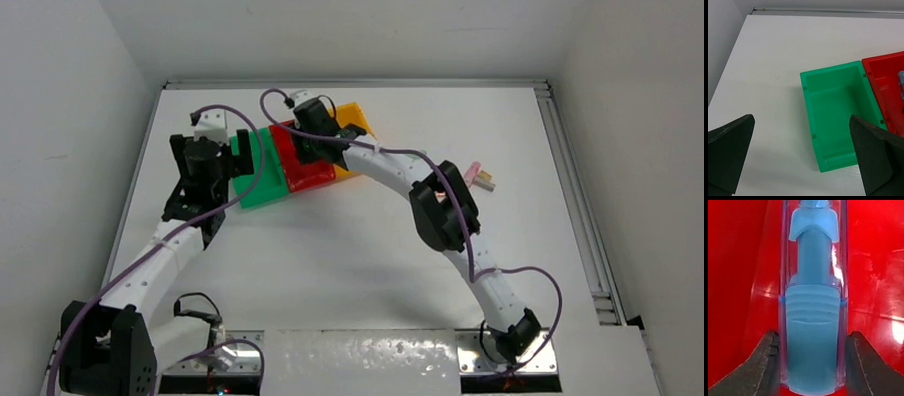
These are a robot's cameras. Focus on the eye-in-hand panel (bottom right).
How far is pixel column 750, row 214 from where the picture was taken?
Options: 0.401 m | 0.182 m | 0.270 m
0.182 m
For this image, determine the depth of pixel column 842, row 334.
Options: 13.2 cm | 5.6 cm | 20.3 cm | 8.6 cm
13.2 cm
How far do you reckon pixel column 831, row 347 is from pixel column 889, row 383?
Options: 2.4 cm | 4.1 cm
4.1 cm
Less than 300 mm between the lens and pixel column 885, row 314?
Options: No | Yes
Yes
